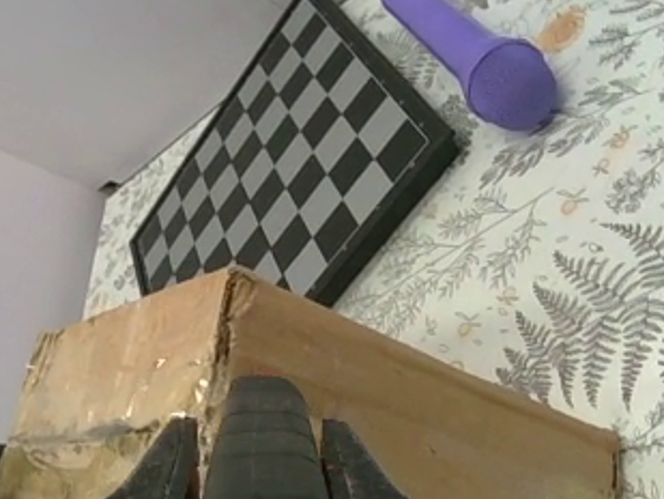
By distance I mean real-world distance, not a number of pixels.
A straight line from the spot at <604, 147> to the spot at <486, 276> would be 9.3 centimetres long.
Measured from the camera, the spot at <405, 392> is 30.7 centimetres away.
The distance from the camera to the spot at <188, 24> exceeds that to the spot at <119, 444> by 55.3 centimetres.
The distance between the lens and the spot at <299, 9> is 76.9 centimetres.
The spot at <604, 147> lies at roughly 46.6 centimetres from the camera.
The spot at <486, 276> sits 49.3 centimetres from the camera.
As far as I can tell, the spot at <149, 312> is 30.2 centimetres from the camera.
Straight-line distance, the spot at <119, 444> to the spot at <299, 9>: 56.2 centimetres.
